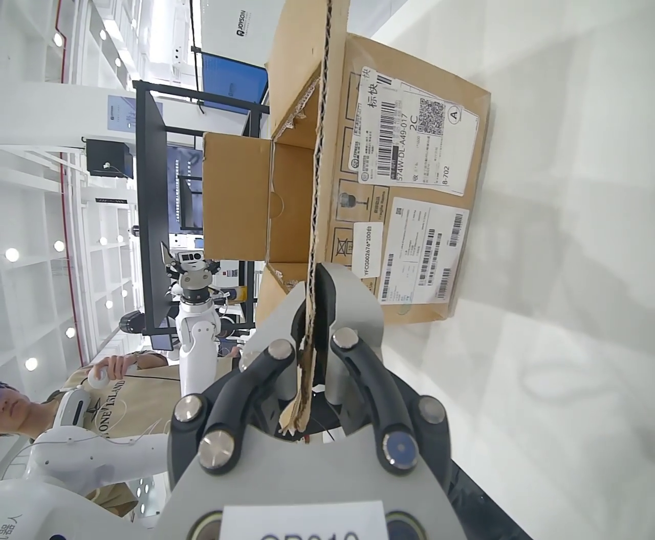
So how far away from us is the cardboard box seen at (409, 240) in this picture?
233 millimetres.
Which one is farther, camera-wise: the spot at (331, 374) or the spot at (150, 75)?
The spot at (150, 75).
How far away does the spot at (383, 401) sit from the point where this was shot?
67 millimetres.
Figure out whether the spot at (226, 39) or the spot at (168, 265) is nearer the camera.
The spot at (168, 265).
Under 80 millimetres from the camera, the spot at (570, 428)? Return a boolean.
False
